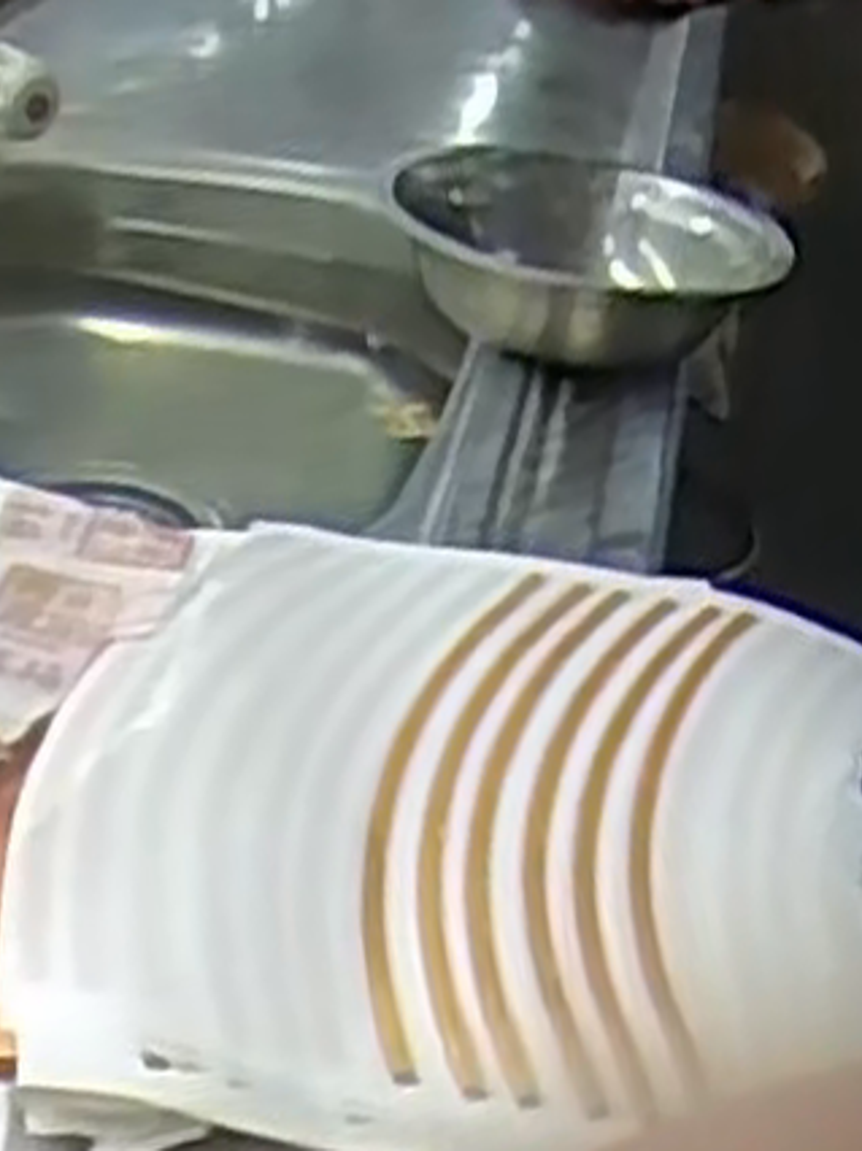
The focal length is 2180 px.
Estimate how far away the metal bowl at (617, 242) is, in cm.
88.1
